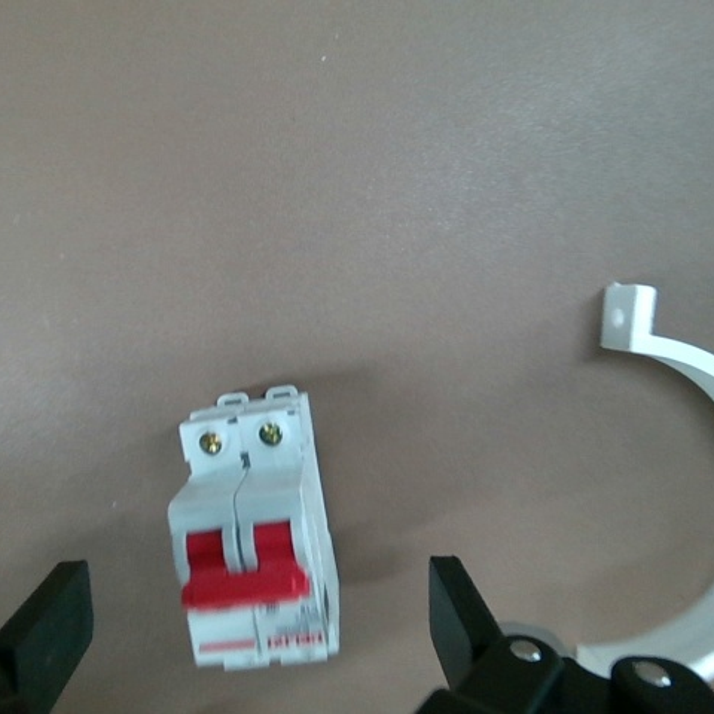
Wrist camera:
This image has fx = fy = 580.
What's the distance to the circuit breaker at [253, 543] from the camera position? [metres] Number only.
0.143
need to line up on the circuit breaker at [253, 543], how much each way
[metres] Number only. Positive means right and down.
0.000, -0.016
